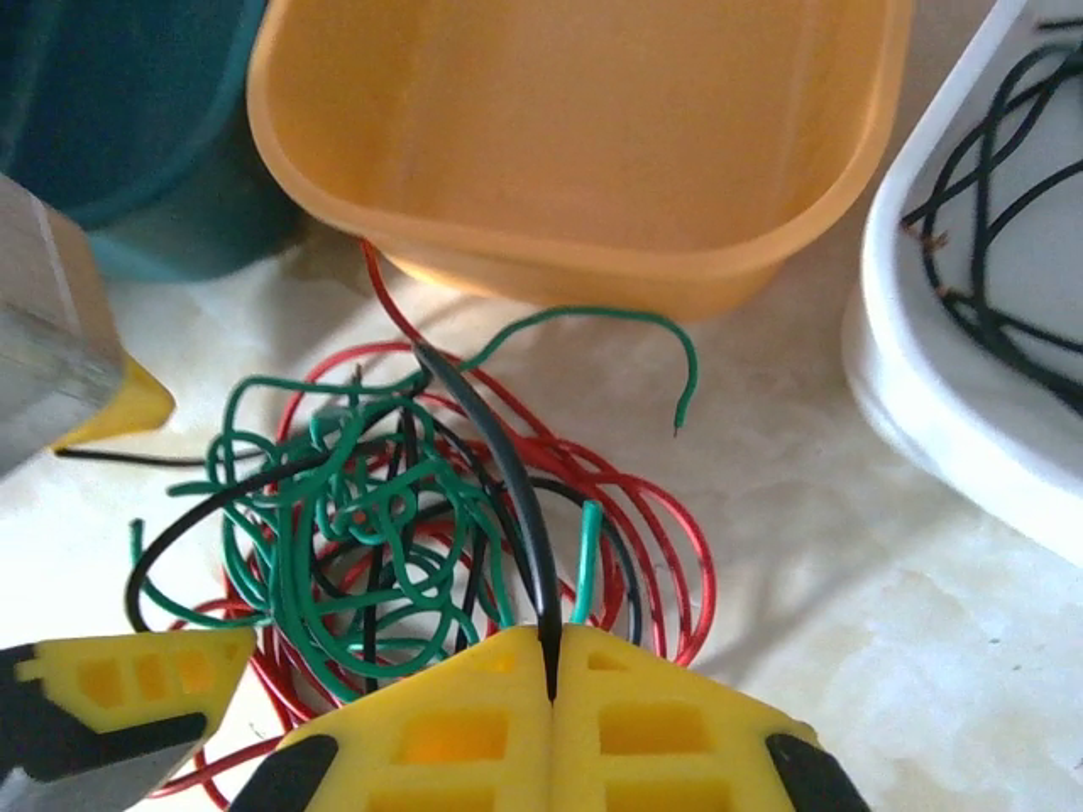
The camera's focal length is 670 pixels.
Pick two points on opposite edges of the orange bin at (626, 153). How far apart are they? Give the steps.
True size ≈ 14.9 cm
Edges: (264, 159), (877, 159)
Size in the image = 877 - 264 = 613 px
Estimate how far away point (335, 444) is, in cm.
19.0
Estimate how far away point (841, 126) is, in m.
0.177
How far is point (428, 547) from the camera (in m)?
0.199
